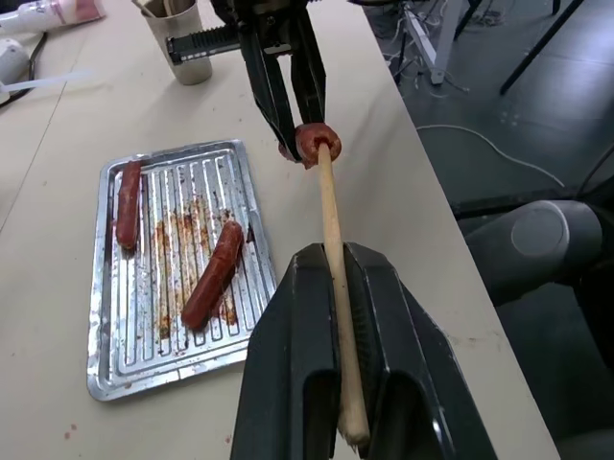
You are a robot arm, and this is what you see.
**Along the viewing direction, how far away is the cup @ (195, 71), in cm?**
around 44.4 centimetres

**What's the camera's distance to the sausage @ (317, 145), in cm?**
around 16.3 centimetres

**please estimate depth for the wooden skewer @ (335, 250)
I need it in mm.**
around 93 millimetres

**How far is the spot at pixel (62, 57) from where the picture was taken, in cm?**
around 53.8 centimetres

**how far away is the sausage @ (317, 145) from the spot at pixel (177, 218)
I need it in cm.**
around 20.4 centimetres

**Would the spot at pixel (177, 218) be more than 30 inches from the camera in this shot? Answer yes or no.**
no

